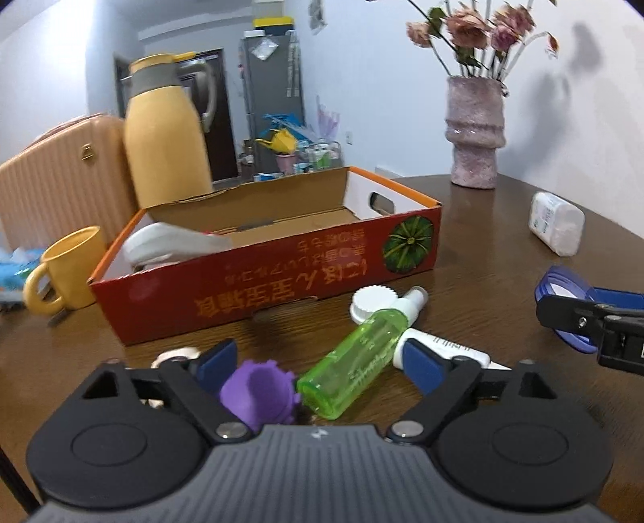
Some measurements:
Seen from the camera, the spot at (318, 93) lies at a depth of 218 centimeters.
Seen from the camera, the spot at (500, 221) lies at a depth of 41 centimeters.
Seen from the camera, the spot at (163, 32) lies at a depth of 289 centimeters.
Seen from the camera, the spot at (139, 348) lies at a depth of 23 centimeters.
Seen from the camera, the spot at (67, 268) lies at a depth of 27 centimeters.
Seen from the camera, the spot at (191, 29) lies at a depth of 312 centimeters.
The photo places the spot at (471, 240) at a depth of 36 centimeters.
